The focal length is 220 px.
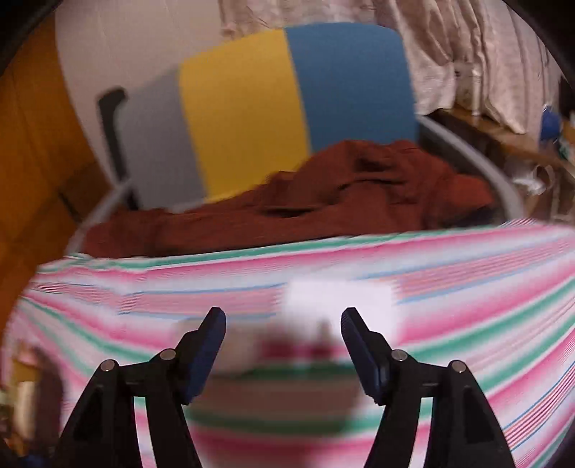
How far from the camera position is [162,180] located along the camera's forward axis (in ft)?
2.50

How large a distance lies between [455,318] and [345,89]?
0.66 meters

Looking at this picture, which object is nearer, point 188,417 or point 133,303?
point 188,417

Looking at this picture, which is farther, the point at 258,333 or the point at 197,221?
the point at 197,221

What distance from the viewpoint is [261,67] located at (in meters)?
0.50

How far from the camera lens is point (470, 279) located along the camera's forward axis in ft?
0.52

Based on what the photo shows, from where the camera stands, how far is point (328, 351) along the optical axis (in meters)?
0.15

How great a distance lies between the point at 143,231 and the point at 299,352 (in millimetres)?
286

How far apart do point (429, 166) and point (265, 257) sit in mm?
369

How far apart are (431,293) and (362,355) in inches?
5.20

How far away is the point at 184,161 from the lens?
0.70 metres

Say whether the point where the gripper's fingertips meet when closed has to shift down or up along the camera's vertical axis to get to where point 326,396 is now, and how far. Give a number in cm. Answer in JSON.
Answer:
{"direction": "down", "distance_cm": 6.7}

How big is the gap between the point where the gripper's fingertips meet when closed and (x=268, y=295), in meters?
0.07

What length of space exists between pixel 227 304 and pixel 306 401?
4.56 inches

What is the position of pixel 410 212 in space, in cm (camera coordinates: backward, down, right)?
(-33.4, -6.7, 22.3)

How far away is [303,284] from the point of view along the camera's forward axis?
0.18 meters

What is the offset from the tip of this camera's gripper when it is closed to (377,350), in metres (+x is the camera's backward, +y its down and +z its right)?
(0.054, 0.003, 0.037)

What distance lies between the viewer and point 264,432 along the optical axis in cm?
11.9

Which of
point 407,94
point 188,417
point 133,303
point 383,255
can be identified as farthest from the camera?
point 407,94

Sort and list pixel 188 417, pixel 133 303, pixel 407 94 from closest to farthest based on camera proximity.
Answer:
pixel 188 417 → pixel 133 303 → pixel 407 94

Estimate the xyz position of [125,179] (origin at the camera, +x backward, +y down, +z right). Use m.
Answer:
(-0.774, -0.324, -0.706)

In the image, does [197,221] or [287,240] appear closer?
[287,240]

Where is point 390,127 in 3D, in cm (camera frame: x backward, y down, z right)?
(-56.2, -39.6, 34.7)

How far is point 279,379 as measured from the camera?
0.15 m

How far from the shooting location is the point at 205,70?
1.696 ft

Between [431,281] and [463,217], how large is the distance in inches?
9.37

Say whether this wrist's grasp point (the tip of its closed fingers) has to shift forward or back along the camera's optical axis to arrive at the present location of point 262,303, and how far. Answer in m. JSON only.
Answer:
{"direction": "forward", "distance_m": 0.068}
